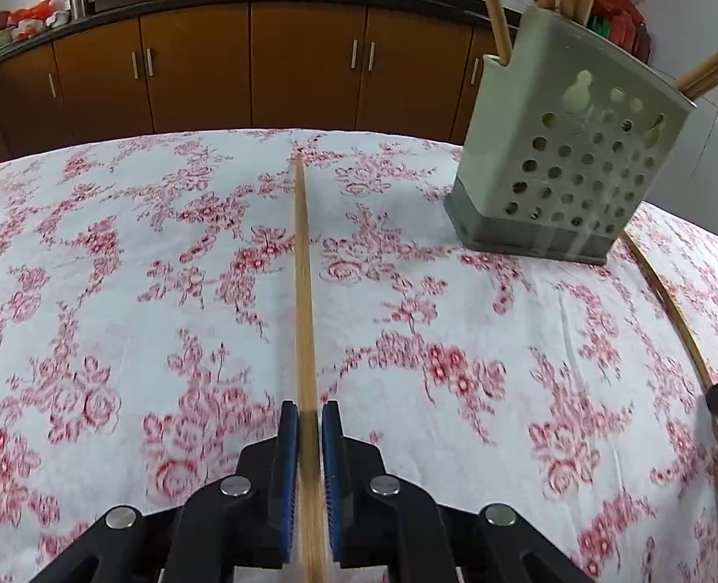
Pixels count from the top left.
* **spatial distance the pale green perforated utensil holder at pixel x=568, y=158 to the wooden chopstick at pixel x=303, y=291:** 0.16 metres
* **the wooden chopstick at pixel x=303, y=291 z-depth:** 0.16 metres
* **range offset the pale green perforated utensil holder at pixel x=568, y=158 behind point x=268, y=356:** 0.03 metres
* **point x=277, y=387 depth value:** 0.13 metres
* **closer one (point x=105, y=423, point x=447, y=397):** point x=105, y=423
* **point x=148, y=492 distance from lens:** 0.10 metres
